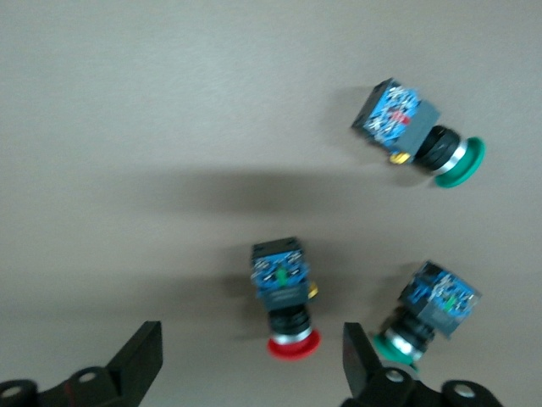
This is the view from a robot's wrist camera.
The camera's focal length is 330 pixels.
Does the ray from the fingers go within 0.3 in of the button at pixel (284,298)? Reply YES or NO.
NO
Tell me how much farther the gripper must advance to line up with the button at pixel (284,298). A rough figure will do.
Around 5 cm forward.
